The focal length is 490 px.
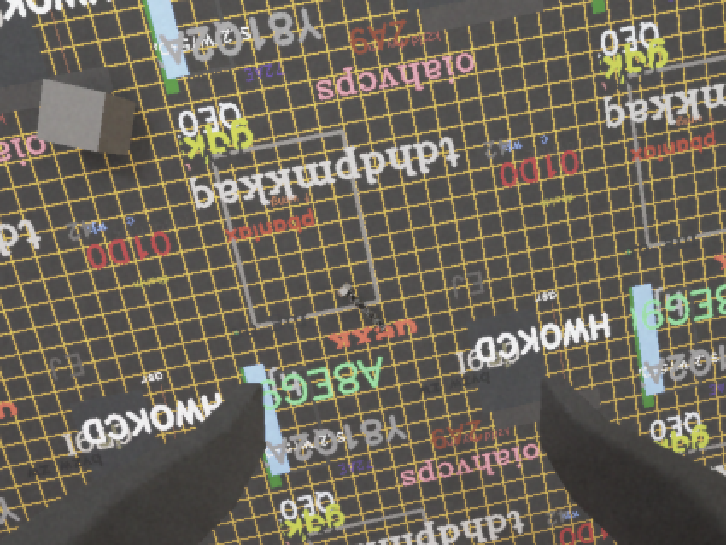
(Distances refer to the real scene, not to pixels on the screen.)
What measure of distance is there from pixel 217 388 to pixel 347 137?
0.678 ft

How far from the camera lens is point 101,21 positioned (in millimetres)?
332

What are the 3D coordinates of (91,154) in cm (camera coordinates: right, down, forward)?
(-18.2, -8.1, 34.8)

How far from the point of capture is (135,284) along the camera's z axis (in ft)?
1.194

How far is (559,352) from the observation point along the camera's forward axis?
1.176ft

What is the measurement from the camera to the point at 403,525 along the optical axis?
390 mm

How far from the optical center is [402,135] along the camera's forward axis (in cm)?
33.5

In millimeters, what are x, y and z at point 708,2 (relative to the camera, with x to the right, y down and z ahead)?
(241, -188, 307)

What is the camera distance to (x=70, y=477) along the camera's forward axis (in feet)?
1.293

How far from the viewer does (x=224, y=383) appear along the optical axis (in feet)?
1.230

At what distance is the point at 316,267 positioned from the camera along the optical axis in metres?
0.355

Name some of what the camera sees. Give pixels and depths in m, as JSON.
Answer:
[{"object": "cube", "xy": [84, 118], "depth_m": 0.308}, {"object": "bolt", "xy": [361, 304], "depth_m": 0.352}]
